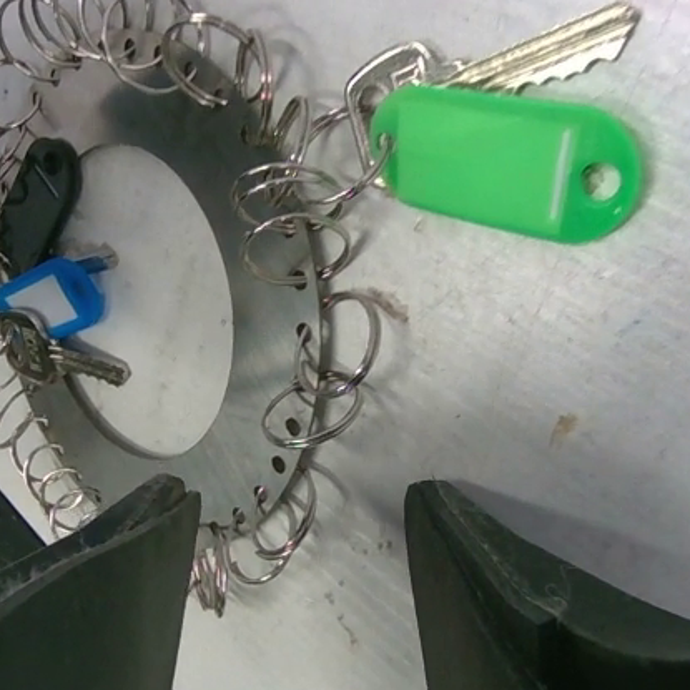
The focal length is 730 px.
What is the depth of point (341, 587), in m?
0.175
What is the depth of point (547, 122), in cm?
11.4
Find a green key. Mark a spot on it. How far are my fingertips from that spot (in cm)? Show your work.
Where the fingertips would meet: pixel (299, 486), depth ≈ 14.9 cm
Green key: pixel (522, 165), depth ≈ 11.9 cm
Forward = object depth - fingertip depth = 11.9 - 14.9 = -3.0 cm
Right of the fingertips ≈ 3.7 cm
Down from the fingertips ≈ -5.6 cm
Total distance = √(forward² + right² + down²) = √((-3.0)² + 3.7² + (-5.6)²) = 7.4 cm
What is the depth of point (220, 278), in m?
0.179
